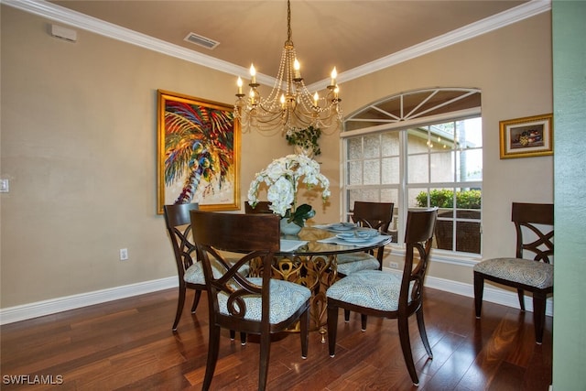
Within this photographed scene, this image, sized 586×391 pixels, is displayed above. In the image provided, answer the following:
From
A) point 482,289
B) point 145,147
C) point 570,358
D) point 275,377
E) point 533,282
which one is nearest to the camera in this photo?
point 570,358

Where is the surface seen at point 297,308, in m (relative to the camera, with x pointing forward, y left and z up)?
(1.58, -0.02, -0.61)

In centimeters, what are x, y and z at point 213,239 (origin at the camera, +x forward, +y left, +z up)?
(138, 37, -21)

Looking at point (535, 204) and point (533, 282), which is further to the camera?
point (535, 204)

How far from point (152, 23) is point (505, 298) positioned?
13.8ft

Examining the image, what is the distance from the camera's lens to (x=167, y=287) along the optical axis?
324cm

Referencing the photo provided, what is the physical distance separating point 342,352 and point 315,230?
2.92ft

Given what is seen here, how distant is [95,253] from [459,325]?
328cm

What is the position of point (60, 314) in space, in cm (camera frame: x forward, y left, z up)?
(255, 203, -104)

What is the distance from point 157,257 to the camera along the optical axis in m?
3.20

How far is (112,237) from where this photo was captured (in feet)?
9.53

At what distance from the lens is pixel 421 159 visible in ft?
11.1

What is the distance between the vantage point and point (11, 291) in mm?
2416

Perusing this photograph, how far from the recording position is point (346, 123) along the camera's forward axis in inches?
159

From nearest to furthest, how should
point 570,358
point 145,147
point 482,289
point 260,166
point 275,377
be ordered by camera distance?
point 570,358 < point 275,377 < point 482,289 < point 145,147 < point 260,166

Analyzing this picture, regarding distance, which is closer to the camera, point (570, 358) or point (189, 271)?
point (570, 358)

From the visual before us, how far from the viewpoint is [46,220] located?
2.56 meters

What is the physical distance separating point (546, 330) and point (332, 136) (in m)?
3.00

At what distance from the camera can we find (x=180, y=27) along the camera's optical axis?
9.38 feet

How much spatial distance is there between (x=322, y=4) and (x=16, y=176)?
293cm

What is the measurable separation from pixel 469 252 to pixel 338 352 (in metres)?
1.97

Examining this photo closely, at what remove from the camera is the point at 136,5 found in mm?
2506
